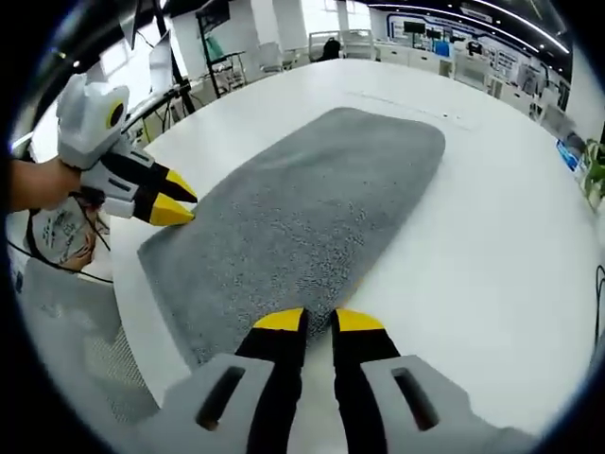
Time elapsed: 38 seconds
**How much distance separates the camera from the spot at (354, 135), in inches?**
The camera is 9.0 inches from the spot at (354, 135).

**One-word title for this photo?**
Towel

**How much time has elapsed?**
38 seconds have elapsed.

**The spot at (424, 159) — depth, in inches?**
Roughly 7.5 inches.

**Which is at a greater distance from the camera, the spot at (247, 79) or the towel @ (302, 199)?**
The spot at (247, 79) is deeper.

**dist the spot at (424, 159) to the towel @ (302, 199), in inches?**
Straight line: 5.7 inches.

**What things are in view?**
A grey cloth on a white table, two grippers with yellow tips, chairs, desks and monitors are in view.

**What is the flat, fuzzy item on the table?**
A grey towel

